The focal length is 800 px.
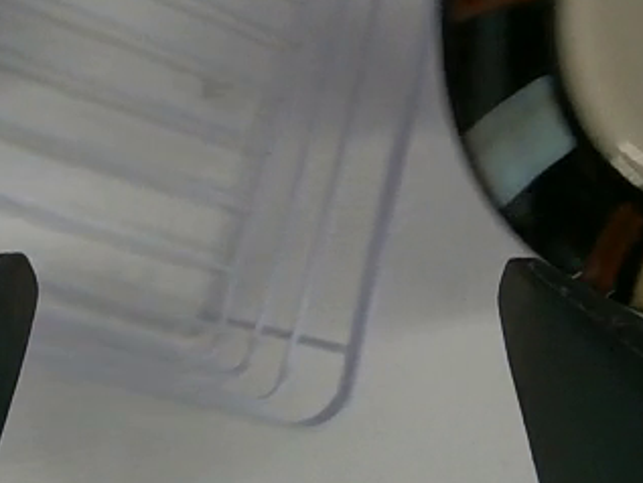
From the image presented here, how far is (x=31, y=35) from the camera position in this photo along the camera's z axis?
0.354 metres

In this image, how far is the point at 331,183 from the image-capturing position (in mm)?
428

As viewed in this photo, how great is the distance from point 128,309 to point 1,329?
0.241m

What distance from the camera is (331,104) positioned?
1.412 feet

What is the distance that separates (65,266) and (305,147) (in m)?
0.139

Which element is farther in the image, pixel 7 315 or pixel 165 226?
pixel 165 226

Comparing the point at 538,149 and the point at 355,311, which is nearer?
the point at 538,149

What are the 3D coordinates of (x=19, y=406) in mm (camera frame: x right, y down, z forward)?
(-132, 72, 348)

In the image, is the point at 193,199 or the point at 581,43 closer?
the point at 581,43

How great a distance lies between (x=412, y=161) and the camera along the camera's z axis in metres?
0.455

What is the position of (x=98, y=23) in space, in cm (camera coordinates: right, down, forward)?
(-10.7, -10.4, 36.9)

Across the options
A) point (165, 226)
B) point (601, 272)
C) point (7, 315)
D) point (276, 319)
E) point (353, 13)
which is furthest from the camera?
point (353, 13)

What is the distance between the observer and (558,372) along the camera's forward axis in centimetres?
12.1

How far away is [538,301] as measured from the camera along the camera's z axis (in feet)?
0.429

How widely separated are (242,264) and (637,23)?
24.2 centimetres

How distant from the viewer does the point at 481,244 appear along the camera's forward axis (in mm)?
477

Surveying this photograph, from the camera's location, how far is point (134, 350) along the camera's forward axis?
1.225 ft

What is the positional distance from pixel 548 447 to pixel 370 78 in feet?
1.115

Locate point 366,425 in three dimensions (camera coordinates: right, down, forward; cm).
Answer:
(2.4, 9.8, 43.4)

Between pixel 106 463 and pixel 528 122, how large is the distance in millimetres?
254

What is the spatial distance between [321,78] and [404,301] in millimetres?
132

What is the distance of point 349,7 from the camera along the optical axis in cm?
43.9

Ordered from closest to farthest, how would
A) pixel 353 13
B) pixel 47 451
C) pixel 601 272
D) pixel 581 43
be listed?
pixel 581 43 < pixel 601 272 < pixel 47 451 < pixel 353 13
